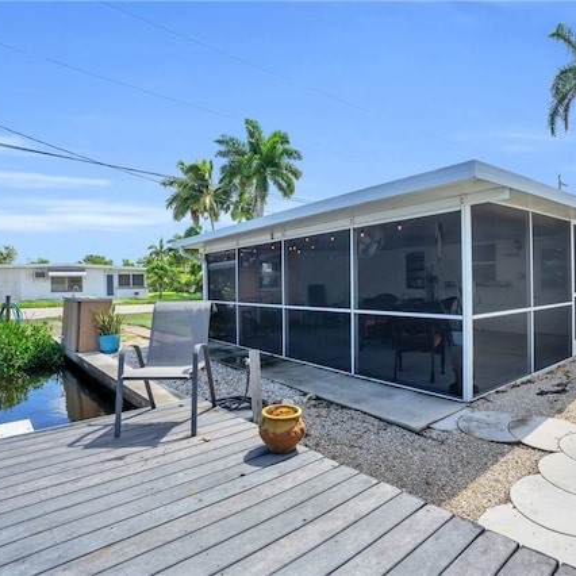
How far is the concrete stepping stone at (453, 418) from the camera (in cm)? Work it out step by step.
Endpoints: (430, 427), (470, 408)
True size: about 42.9 cm
Size in pixels = sqrt((470 - 430)^2 + (427 - 408)^2) = 44 px
Focal length: about 390 px
Distance = focal length * true size / size in pixels = 390 * 42.9 / 44 = 380.2 cm
